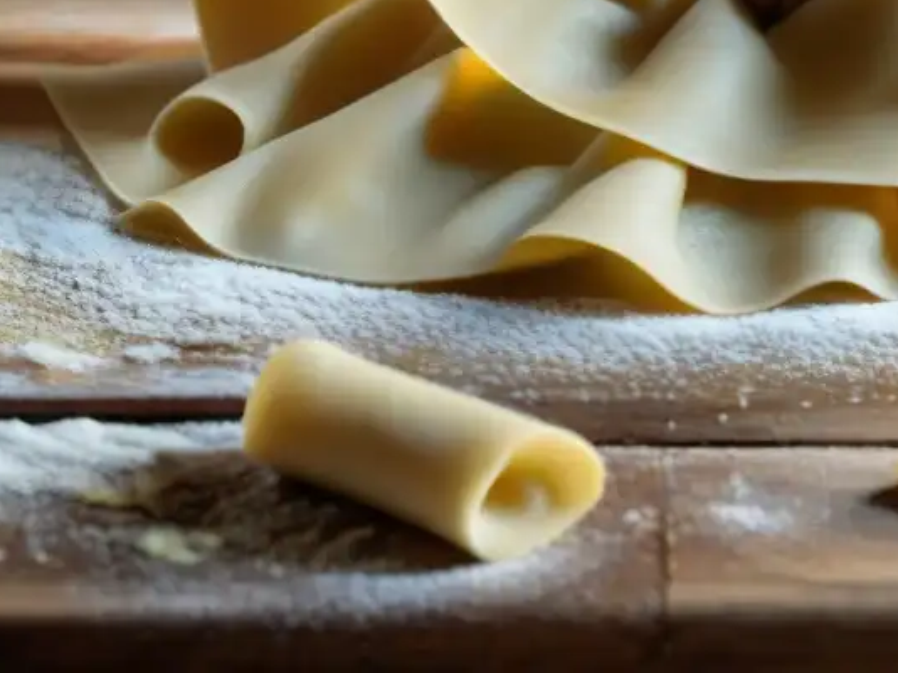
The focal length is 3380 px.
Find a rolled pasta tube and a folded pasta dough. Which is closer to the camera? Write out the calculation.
Rolled pasta tube: at (419, 451), depth ~ 91.9 cm
Folded pasta dough: at (649, 98), depth ~ 107.9 cm
Depths: 91.9 < 107.9
Closer: rolled pasta tube
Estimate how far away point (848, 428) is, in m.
0.966
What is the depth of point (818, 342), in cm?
101.1
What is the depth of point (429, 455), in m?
0.918
